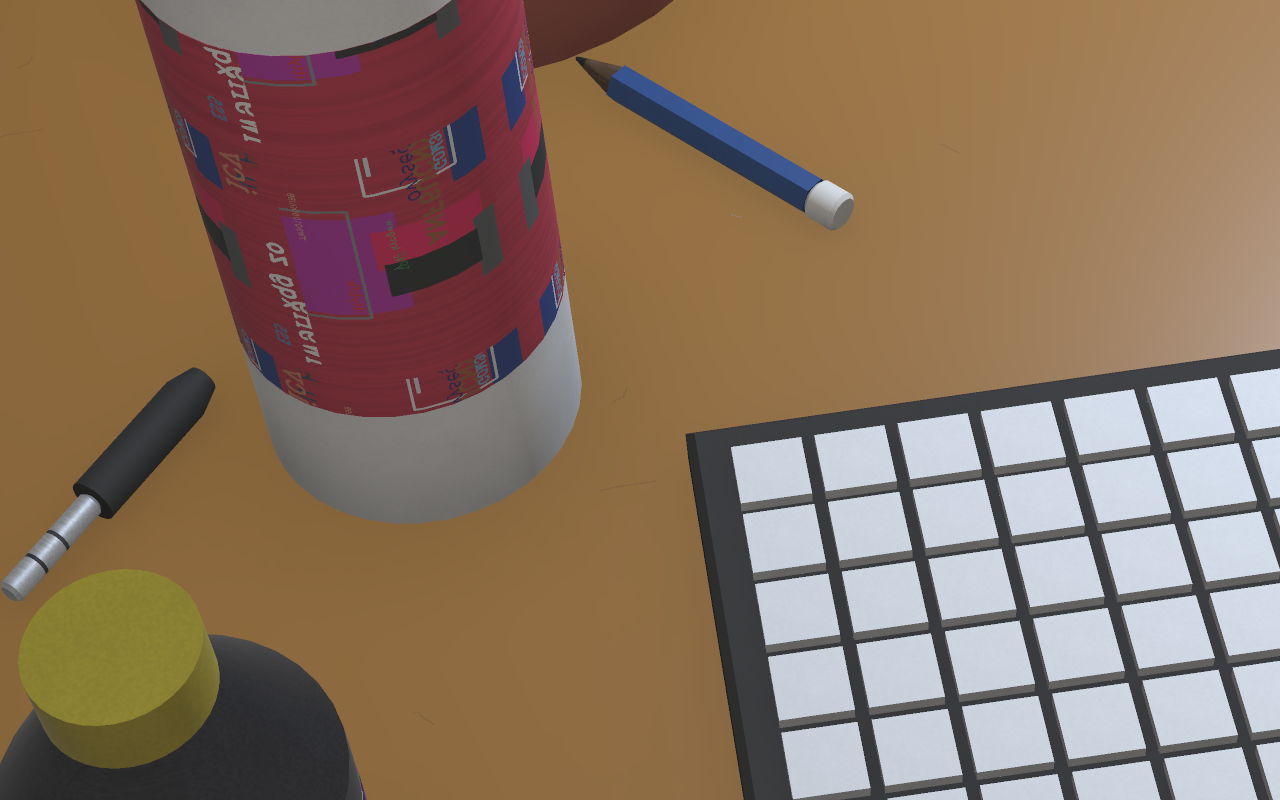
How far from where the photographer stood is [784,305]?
2.146 feet

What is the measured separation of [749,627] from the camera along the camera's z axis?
58.0cm

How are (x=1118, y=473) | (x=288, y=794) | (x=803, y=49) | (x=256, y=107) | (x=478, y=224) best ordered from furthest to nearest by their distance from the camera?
1. (x=803, y=49)
2. (x=1118, y=473)
3. (x=478, y=224)
4. (x=256, y=107)
5. (x=288, y=794)

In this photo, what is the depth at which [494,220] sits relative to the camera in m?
0.560

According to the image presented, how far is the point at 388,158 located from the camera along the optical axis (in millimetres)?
530

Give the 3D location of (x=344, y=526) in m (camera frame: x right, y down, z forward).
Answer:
(-0.068, 0.029, 0.623)

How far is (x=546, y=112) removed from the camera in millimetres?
702

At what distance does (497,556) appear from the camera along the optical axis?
0.614 metres

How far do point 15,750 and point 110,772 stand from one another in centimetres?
3.3

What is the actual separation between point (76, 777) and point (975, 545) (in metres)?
0.224

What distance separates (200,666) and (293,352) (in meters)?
0.159

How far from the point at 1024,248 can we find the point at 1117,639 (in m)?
0.125

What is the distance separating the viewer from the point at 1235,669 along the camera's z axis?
0.560 meters

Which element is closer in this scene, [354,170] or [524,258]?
[354,170]

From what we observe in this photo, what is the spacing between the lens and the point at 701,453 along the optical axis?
61.0 cm

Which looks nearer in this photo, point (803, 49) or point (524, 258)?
point (524, 258)

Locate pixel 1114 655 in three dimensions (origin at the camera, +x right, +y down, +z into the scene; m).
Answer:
(0.100, 0.054, 0.564)
